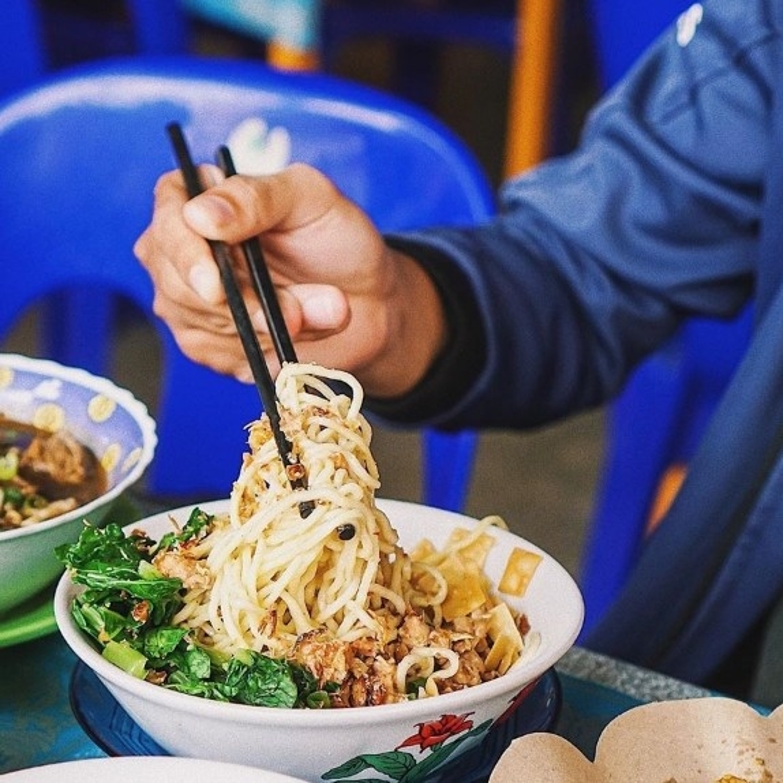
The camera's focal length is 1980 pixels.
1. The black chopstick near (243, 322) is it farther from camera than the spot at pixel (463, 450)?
No.
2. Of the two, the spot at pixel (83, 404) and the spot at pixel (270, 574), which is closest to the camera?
Of the spot at pixel (270, 574) and the spot at pixel (83, 404), the one nearer the lens is the spot at pixel (270, 574).
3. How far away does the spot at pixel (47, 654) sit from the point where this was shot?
The spot at pixel (47, 654) sits 79 centimeters from the camera.
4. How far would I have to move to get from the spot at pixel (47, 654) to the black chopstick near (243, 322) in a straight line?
A string stretched from the spot at pixel (47, 654) to the black chopstick near (243, 322) would measure 15 centimeters.
